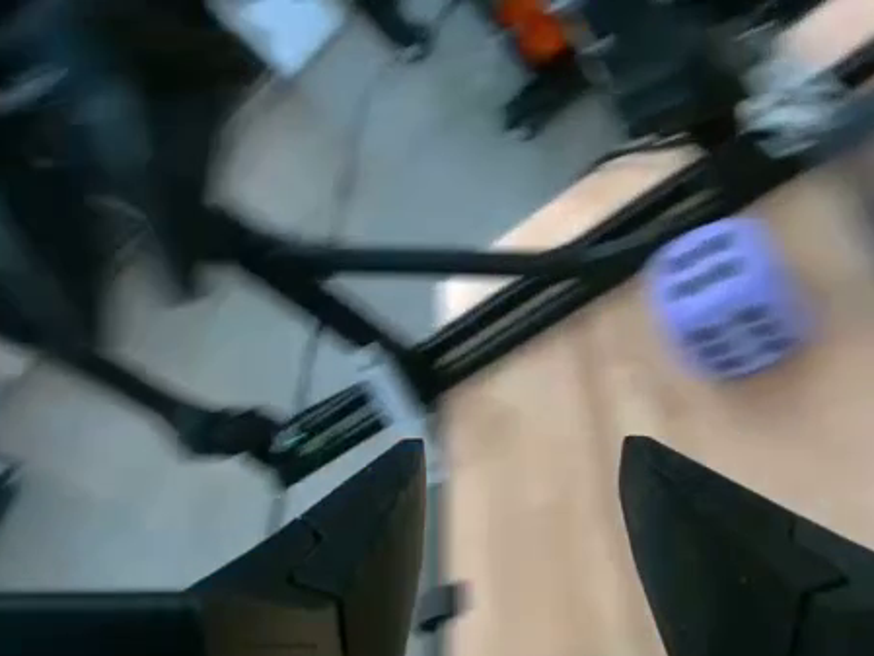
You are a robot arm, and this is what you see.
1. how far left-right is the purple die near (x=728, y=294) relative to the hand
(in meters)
right: 0.157 meters
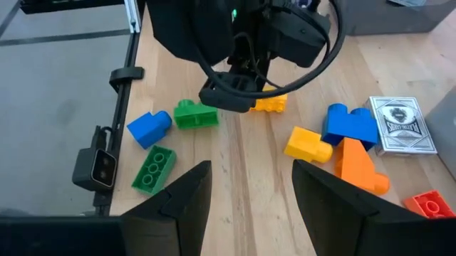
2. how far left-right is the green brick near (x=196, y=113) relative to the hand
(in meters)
left: 0.058 meters
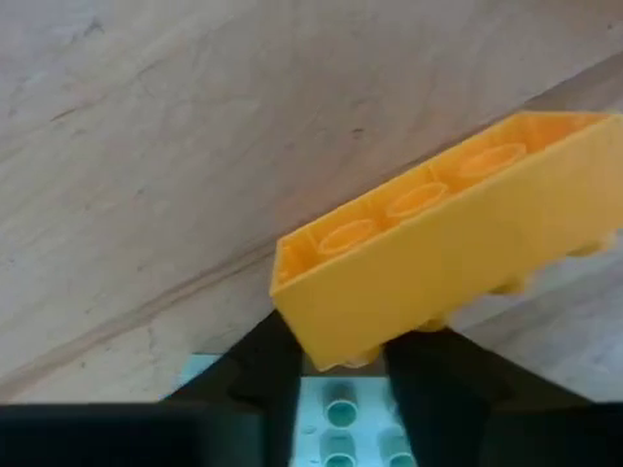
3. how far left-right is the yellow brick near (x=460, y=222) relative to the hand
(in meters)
right: 0.017 meters
